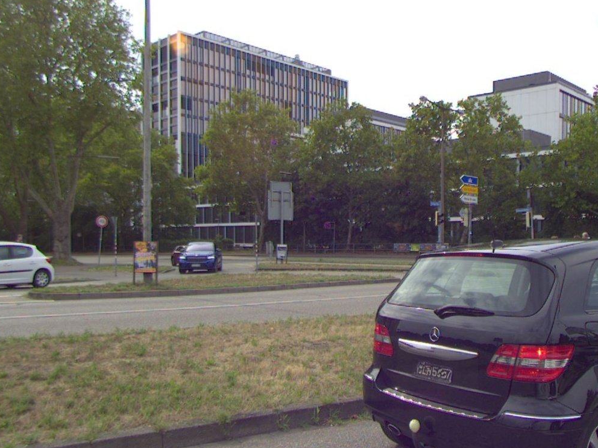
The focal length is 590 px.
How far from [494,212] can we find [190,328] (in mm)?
44612

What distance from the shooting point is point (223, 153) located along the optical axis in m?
62.7

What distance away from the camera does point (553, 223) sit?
45.1 meters

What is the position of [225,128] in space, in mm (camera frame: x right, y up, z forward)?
(-7624, 9664, 64214)

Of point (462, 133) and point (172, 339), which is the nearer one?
point (172, 339)

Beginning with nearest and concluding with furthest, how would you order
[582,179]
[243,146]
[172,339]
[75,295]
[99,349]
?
[99,349], [172,339], [75,295], [582,179], [243,146]

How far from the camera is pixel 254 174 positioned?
6497 centimetres

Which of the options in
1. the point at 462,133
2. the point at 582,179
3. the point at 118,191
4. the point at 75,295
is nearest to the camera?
the point at 75,295

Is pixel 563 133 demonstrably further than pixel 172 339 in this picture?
Yes

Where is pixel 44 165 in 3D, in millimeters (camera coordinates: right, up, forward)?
(-19238, 4194, 47700)

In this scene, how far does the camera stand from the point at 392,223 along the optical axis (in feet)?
174

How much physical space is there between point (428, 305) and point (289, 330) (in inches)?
170

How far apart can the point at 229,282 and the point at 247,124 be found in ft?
167

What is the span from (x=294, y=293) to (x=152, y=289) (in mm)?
3888

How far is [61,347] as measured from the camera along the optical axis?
6499mm

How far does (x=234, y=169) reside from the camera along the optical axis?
63781mm

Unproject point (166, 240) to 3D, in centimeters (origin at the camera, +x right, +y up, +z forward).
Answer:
(-1670, -207, 7755)

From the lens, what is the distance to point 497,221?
47.6 m

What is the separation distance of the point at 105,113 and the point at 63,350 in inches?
1707

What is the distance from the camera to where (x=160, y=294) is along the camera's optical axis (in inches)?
583

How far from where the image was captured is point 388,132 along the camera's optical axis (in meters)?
50.2

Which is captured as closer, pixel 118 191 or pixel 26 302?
pixel 26 302

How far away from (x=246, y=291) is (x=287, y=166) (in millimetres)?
49168
